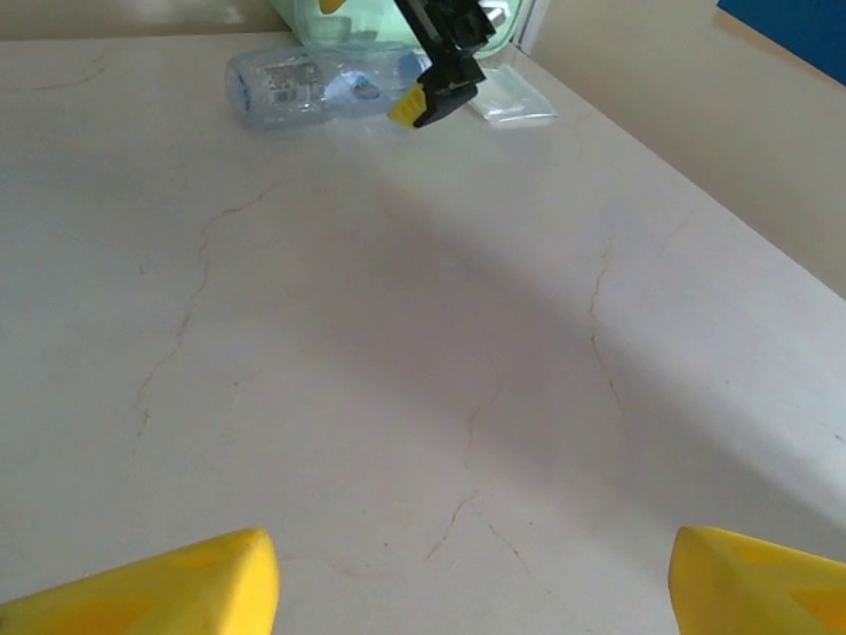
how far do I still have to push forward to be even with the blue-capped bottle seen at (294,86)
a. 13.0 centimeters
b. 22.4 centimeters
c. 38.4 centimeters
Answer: c
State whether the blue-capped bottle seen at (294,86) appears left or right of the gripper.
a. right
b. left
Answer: b
